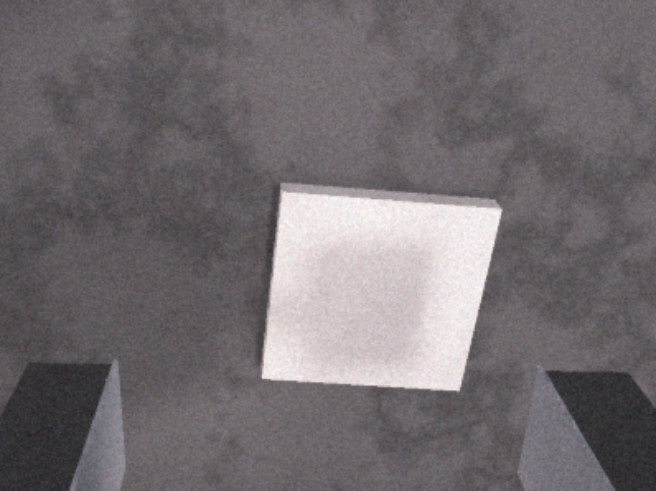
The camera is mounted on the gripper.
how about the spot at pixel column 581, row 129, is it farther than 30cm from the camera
no
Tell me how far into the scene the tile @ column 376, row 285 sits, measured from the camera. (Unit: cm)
roughly 16.0cm
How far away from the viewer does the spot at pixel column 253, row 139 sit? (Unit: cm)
roughly 14.8cm
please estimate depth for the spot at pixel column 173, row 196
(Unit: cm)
roughly 15.2cm
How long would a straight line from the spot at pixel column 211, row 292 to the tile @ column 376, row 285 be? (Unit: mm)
roughly 37mm
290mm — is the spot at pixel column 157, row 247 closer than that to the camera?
yes
